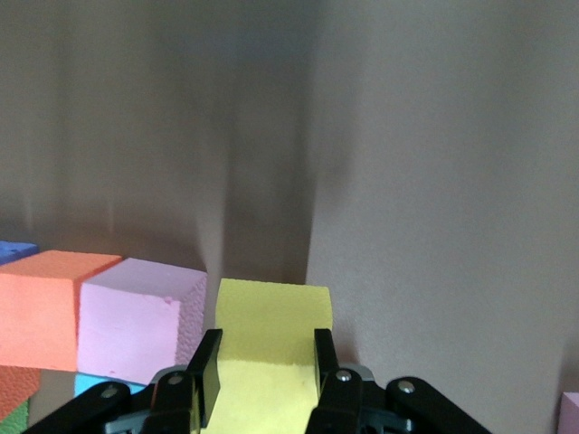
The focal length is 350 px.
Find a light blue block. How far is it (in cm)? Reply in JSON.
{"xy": [85, 379], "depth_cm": 22.3}
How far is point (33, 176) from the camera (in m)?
0.268
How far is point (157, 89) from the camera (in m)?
0.253
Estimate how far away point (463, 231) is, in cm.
25.3
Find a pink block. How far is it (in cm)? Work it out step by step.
Position in the image: (141, 306)
Endpoints: (80, 316), (201, 326)
Span in the image = sqrt((201 - 80)**2 + (326 - 316)**2) = 121 px
Actual span ~ 8.1 cm
Depth = focal length * actual span / span in the image = 350 * 8.1 / 121 = 23.4 cm
